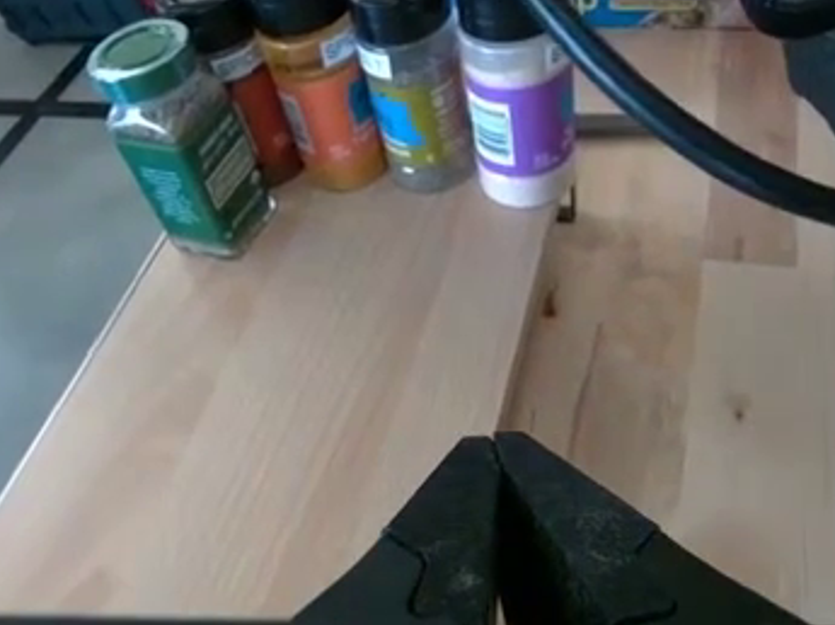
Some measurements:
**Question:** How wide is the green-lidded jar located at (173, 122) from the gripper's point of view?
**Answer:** 5.5 centimeters

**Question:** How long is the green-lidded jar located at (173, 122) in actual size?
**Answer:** 11.2 centimeters

